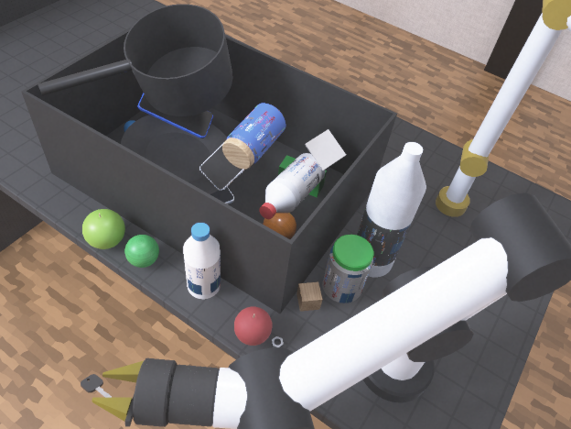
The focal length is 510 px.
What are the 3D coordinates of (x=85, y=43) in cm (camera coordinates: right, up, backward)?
(-56.5, 48.2, -144.9)

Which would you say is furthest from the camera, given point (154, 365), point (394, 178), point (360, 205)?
point (360, 205)

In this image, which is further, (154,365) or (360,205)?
(360,205)

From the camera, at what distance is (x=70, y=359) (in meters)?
1.655

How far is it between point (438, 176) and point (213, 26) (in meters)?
0.622

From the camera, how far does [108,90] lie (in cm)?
114.9

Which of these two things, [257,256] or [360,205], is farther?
[360,205]

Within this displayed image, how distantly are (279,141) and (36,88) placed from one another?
0.541 m

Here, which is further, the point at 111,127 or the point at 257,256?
the point at 111,127

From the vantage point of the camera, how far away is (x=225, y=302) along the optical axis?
0.963 meters

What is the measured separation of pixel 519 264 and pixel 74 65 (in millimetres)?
896

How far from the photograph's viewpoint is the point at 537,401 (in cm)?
170.2

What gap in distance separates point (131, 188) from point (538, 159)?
7.118 feet

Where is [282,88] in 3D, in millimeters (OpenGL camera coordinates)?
(-7, 280, -1138)

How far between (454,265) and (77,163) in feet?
2.468

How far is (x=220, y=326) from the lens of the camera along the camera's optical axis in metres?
0.930

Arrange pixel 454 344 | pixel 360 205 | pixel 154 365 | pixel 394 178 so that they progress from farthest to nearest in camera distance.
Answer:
pixel 360 205
pixel 394 178
pixel 454 344
pixel 154 365

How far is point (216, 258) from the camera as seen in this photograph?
2.908 ft

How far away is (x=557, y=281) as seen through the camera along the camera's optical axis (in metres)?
0.652

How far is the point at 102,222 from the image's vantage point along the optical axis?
3.177ft

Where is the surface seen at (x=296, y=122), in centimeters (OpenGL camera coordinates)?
(2.4, 21.2, -118.1)

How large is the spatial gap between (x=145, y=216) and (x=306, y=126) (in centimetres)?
41.7

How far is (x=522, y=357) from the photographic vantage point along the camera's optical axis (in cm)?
94.4
